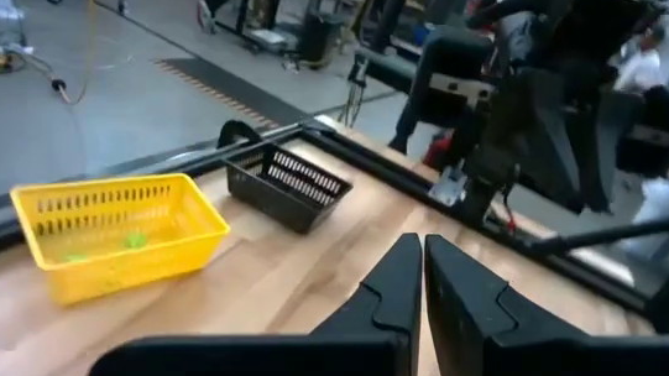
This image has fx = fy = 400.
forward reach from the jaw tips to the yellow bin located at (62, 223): 25 cm
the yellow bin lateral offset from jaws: left by 33 cm
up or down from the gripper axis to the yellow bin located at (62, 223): down
